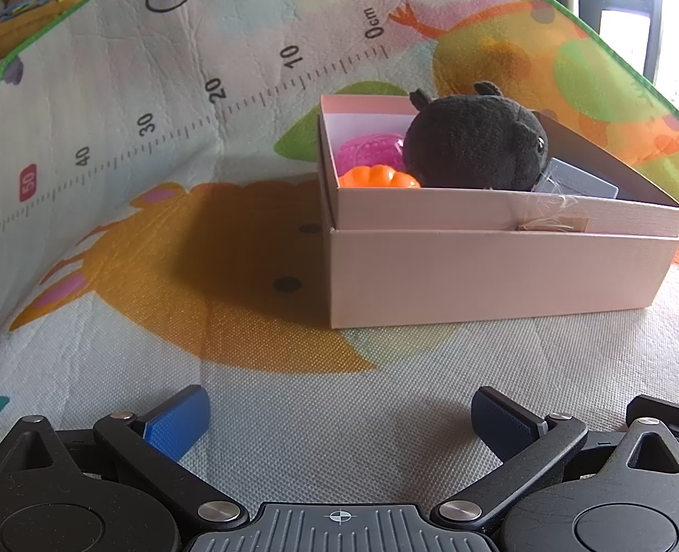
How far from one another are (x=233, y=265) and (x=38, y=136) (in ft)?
1.54

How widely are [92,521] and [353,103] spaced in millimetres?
312

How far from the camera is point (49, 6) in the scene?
683 mm

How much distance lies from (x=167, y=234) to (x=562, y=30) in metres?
0.46

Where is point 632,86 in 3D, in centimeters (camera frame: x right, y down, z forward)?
(34.2, -22.5, 35.1)

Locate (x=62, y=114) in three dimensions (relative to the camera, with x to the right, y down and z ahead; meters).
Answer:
(-0.382, -0.228, 0.442)

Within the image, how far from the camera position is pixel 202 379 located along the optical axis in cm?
16.3

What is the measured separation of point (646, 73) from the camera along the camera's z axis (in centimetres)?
185.1

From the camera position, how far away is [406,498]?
0.12 metres

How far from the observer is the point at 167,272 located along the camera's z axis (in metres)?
0.22

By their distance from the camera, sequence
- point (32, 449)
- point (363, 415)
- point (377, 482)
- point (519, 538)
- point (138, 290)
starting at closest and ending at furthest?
1. point (519, 538)
2. point (32, 449)
3. point (377, 482)
4. point (363, 415)
5. point (138, 290)

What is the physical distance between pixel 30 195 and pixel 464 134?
0.53 m

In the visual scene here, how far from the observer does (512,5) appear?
0.36 meters

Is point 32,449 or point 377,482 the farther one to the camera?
point 377,482

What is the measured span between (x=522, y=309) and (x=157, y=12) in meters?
0.54

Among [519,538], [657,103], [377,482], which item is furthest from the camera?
[657,103]

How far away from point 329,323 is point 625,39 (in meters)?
3.20

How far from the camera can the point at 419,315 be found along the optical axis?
7.28 inches

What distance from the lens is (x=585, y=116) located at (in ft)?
1.17

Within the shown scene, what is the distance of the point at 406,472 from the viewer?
0.13 m

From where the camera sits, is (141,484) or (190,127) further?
(190,127)

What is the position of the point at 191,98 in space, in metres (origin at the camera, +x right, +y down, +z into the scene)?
(-0.177, -0.215, 0.441)

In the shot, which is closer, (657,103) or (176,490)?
(176,490)
